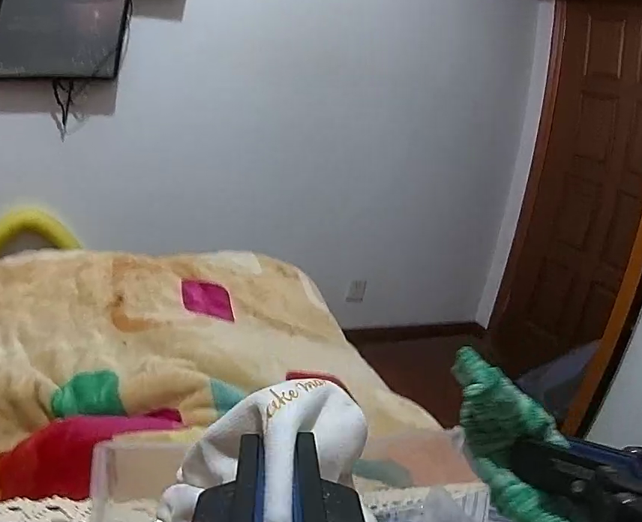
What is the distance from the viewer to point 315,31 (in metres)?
1.481

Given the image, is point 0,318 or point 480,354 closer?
point 0,318

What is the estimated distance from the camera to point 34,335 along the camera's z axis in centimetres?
53.4

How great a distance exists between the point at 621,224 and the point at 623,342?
31.09 inches

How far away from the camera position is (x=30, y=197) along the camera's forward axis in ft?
3.933

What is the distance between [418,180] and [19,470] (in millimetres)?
1802

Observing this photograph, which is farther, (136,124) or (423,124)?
(423,124)

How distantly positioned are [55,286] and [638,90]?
2.193 metres

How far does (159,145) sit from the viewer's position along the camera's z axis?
1.361 m

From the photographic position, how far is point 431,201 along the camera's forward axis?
6.508 feet

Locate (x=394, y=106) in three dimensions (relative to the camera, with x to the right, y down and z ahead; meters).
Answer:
(0.291, -0.614, 1.736)

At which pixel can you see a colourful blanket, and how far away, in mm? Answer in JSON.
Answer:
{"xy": [100, 326], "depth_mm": 590}

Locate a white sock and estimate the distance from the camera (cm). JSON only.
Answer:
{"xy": [307, 421], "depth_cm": 12.4}

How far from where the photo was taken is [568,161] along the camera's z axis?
192.9cm

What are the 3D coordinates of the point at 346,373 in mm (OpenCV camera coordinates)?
(38, 164, 661)

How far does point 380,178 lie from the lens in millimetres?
1815

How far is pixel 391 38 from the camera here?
163.1 cm

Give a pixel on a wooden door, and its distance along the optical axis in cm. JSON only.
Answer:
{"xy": [610, 162], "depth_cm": 172.4}

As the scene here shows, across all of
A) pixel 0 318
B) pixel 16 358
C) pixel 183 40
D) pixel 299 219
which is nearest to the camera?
pixel 16 358

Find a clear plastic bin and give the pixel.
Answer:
(130,473)

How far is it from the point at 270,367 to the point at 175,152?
3.312ft
